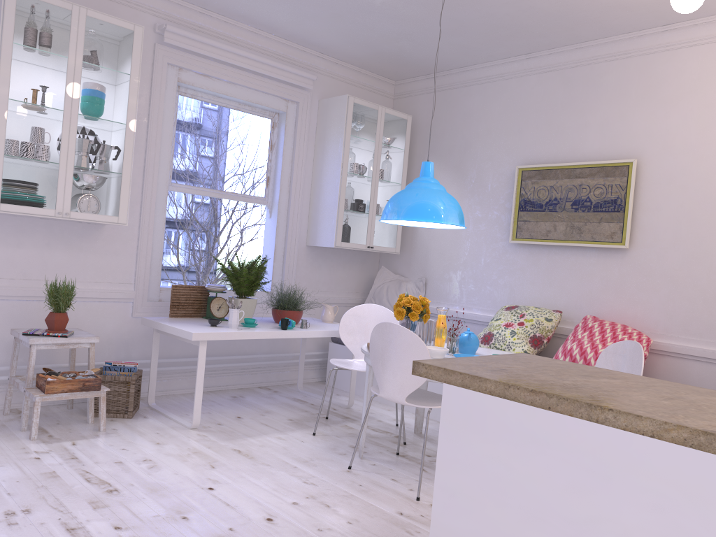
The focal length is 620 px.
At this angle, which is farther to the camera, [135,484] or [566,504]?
[135,484]

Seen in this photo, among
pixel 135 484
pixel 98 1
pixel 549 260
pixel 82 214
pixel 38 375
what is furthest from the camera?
pixel 549 260

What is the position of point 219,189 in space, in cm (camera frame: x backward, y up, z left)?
(-512, 65, 115)

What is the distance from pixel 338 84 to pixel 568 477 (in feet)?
15.6

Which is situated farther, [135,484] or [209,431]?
[209,431]

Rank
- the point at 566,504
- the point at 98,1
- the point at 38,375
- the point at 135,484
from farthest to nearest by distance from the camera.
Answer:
the point at 98,1 → the point at 38,375 → the point at 135,484 → the point at 566,504

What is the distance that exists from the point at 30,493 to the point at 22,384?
3.63 ft

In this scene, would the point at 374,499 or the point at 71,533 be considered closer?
the point at 71,533

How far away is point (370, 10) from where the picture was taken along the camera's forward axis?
14.6 ft

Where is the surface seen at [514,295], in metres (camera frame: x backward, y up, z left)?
(-5.07, -0.22, -1.28)

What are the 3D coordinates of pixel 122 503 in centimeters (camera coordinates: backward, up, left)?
(-271, -102, 103)

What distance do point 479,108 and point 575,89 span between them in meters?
0.90

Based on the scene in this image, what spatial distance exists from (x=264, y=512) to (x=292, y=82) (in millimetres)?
3659

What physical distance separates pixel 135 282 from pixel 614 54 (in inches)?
153

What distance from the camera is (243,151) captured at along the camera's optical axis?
5.25m

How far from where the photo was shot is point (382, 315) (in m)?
4.41

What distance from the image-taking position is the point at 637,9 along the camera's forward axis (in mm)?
4030

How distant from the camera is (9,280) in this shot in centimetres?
397

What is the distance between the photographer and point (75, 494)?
2.75 meters

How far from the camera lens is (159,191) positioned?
4651 mm

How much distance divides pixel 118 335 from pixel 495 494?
11.4ft

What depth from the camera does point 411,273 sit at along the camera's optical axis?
5.91 m

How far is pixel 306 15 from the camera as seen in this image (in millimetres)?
4635
